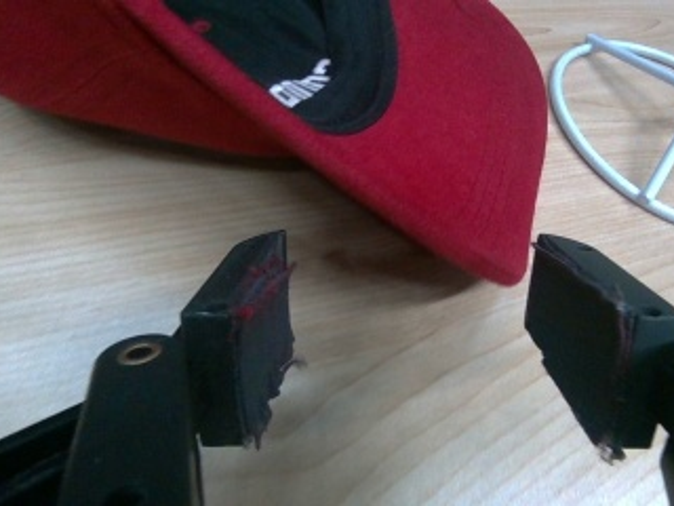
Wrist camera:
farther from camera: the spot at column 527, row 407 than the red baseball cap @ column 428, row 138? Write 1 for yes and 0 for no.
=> 0
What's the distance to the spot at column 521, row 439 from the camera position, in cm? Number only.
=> 13.7
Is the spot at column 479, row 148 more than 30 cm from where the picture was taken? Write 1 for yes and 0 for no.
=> 0
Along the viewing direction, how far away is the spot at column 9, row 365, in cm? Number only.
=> 12.7
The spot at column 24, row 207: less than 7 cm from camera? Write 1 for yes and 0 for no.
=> 0
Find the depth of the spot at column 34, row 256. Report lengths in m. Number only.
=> 0.144
